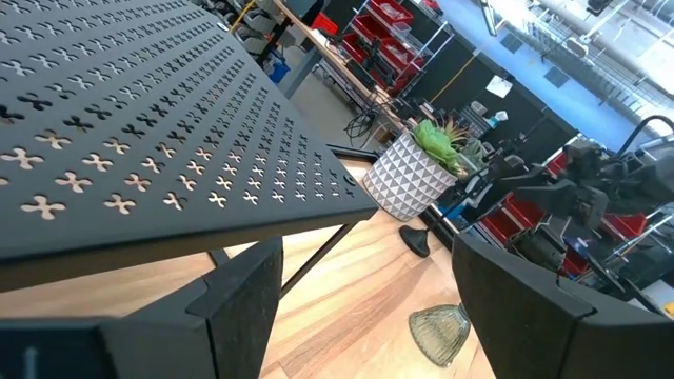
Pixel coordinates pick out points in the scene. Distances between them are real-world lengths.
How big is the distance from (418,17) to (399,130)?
348.6 centimetres

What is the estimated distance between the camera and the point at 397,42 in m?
4.953

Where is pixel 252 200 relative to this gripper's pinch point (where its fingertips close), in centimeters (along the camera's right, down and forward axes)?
(-4.4, -1.6, 2.1)

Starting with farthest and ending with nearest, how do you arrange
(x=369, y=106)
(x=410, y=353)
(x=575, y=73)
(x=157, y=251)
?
(x=575, y=73) > (x=369, y=106) > (x=410, y=353) > (x=157, y=251)

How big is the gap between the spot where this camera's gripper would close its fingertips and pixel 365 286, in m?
0.307

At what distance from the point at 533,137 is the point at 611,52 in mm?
1137

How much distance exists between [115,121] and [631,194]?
2.070 ft

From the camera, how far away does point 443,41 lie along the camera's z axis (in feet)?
15.403

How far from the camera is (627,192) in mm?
499

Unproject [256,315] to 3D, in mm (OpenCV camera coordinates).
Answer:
(-20, 29, 81)

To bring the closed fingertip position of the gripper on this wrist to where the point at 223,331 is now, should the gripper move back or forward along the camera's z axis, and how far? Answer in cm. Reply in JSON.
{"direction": "back", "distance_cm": 4.5}

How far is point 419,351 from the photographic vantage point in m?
0.380

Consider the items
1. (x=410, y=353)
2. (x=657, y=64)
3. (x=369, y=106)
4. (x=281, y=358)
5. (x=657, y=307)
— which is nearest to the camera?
(x=281, y=358)

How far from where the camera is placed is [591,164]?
1.672ft

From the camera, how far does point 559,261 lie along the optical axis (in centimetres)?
61.5

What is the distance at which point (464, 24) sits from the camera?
4532 mm

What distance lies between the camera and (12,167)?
77 millimetres

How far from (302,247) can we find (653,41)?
185.82 inches

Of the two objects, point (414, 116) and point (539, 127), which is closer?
point (414, 116)

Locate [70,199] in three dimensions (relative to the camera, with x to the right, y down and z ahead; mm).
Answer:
(-64, 2, 81)

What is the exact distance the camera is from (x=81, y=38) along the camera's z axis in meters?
0.132

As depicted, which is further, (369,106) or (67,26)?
(369,106)

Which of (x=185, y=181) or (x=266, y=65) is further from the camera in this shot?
(x=266, y=65)

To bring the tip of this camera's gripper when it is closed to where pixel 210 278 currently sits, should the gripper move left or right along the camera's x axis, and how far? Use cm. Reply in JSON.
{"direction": "left", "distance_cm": 3.8}

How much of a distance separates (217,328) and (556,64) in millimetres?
5113

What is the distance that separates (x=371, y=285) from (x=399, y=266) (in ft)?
0.345

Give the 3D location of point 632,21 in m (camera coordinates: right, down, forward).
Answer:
(3.038, -1.776, 3.507)
